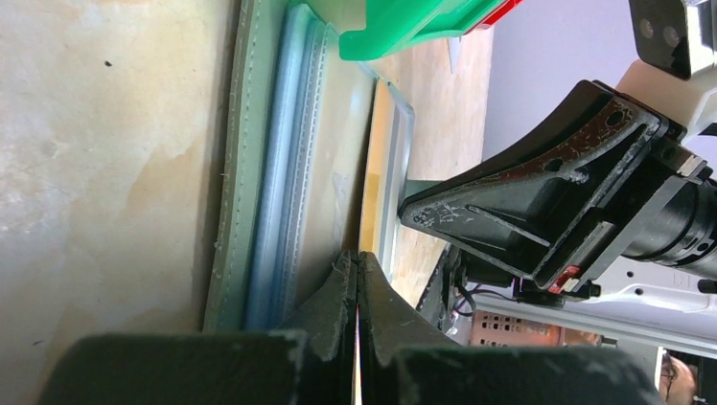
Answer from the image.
viewer distance to point column 266, row 116:
110 mm
point column 183, row 56 camera depth:
84 mm
Euclidean point column 311, row 49–point column 266, row 116:
28 mm
proximity winner point column 332, row 156 vs point column 191, row 199:
Point column 191, row 199
depth of point column 381, row 162:
197 mm
distance from point column 191, row 199 to point column 332, row 156:
67 mm
range to point column 362, row 133:
177 mm
